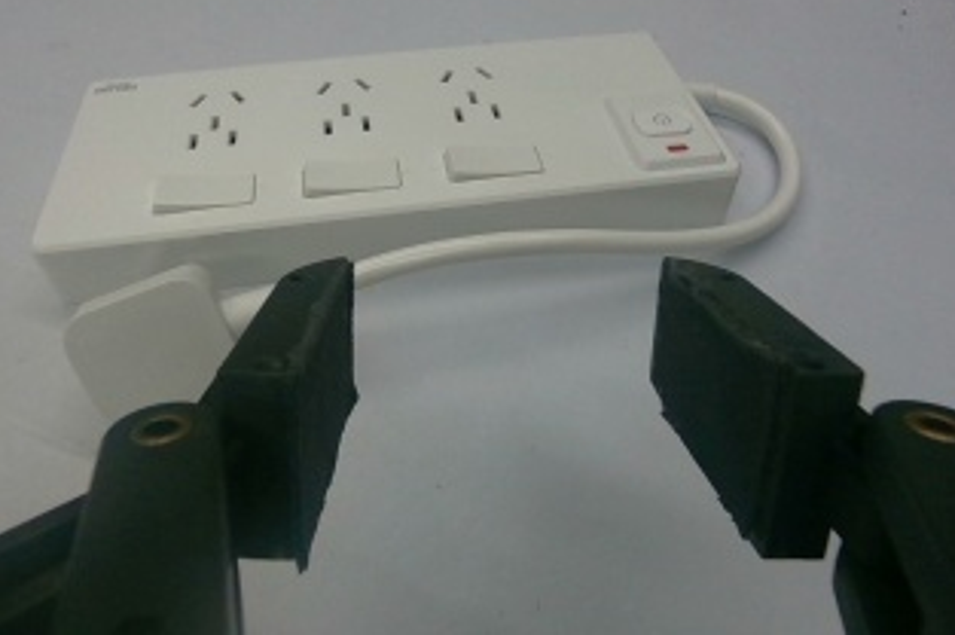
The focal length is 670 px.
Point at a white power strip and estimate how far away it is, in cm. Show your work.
Position in the image: (254, 169)
Edges: (51, 196), (709, 128)
Apparent span = sqrt((709 - 51)^2 + (196 - 128)^2) = 662 px
Real span ≈ 20.9 cm
Distance from the camera = focal length * real span / apparent span = 670 * 20.9 / 662 = 21.2 cm
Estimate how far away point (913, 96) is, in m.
0.273
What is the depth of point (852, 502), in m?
0.069
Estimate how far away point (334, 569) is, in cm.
15.1
